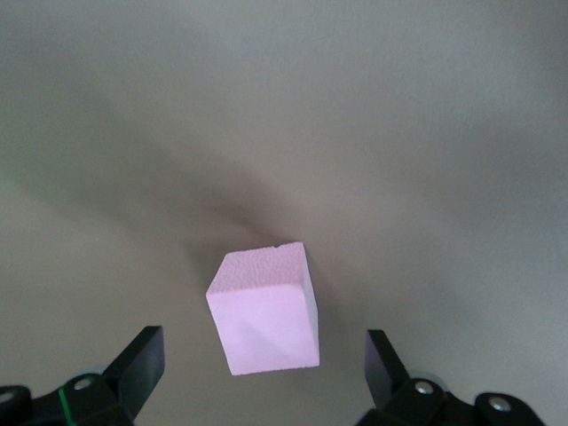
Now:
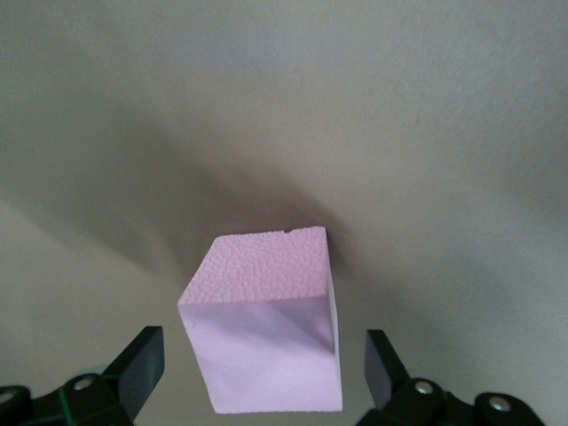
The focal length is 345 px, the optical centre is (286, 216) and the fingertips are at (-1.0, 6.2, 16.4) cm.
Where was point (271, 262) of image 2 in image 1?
[265, 266]
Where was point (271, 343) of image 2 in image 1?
[268, 318]
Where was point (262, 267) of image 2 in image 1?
[259, 269]
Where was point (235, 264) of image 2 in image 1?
[241, 269]
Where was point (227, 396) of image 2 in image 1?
[240, 361]
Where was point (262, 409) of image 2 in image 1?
[264, 369]
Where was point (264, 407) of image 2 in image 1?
[266, 368]
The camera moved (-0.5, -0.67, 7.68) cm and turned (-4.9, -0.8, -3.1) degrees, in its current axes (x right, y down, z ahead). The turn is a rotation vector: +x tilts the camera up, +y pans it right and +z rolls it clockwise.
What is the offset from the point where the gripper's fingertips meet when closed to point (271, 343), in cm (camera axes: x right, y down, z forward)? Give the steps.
In image 1: (268, 318)
Lens distortion: small
Without the rotation = (268, 318) rotated by (4.9, 0.8, 3.1) degrees = (269, 286)
Disparity in y = 286 - 343 = -57 px
Pixels from centre = 286 - 216 = 70 px
Depth = (focal length * move down - pixels from centre * move ahead) / disparity = (345 * (-0.67) - 70 * 7.68) / (-57) = (-231.15 - 537.6) / (-57) = -768.75 / (-57) = 13.5 cm
Right of the camera = (x - centre x) * depth / focal length = (271 - 286) * 13.5 / 345 = -0.6 cm
Down from the camera = (y - centre y) * depth / focal length = (343 - 216) * 13.5 / 345 = 5.0 cm
Offset = (right, down, depth) - fingertips = (-0.6, 5.0, 13.5) - (-1.0, 6.2, 16.4) = (0.4, -1.2, -2.9) cm
Between the fingers? maybe
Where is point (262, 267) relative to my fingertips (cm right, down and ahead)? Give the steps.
In image 1: (259, 269)
Lens distortion: small
Without the rotation = (259, 269) rotated by (4.9, 0.8, 3.1) degrees = (262, 238)
Disparity in y = 238 - 267 = -29 px
Pixels from centre = 238 - 216 = 22 px
Depth = (focal length * move down - pixels from centre * move ahead) / disparity = (345 * (-0.67) - 22 * 7.68) / (-29) = (-231.15 - 168.96) / (-29) = -400.11 / (-29) = 13.8 cm
Right of the camera = (x - centre x) * depth / focal length = (262 - 286) * 13.8 / 345 = -1.0 cm
Down from the camera = (y - centre y) * depth / focal length = (267 - 216) * 13.8 / 345 = 2.0 cm
Offset = (right, down, depth) - fingertips = (-1.0, 2.0, 13.8) - (-1.0, 6.2, 16.4) = (0.0, -4.2, -2.6) cm
Between the fingers? no
